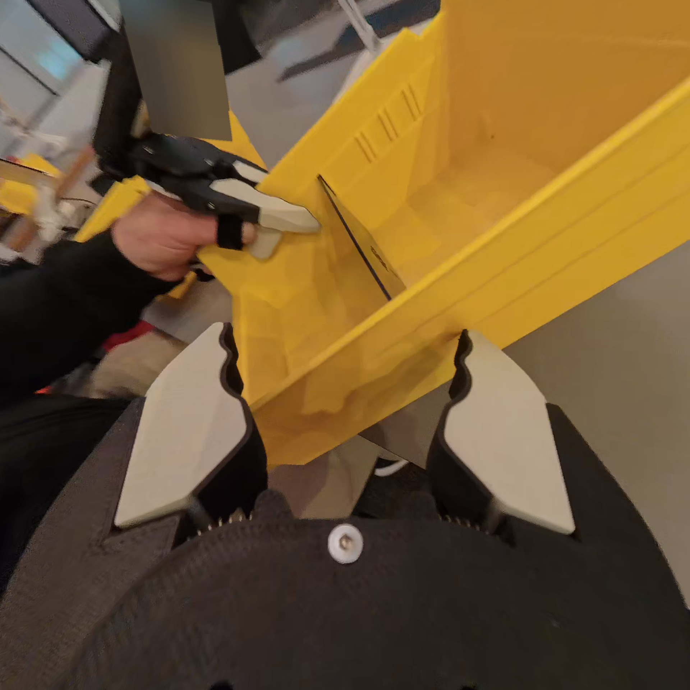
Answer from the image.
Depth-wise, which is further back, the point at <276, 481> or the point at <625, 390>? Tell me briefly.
Farther: the point at <276, 481>
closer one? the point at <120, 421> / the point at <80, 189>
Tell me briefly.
The point at <120, 421> is in front.
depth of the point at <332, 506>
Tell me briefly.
Approximately 30.5 cm.
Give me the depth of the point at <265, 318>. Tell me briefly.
About 28.9 cm from the camera.
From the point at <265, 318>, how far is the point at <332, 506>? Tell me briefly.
Roughly 20.8 cm.
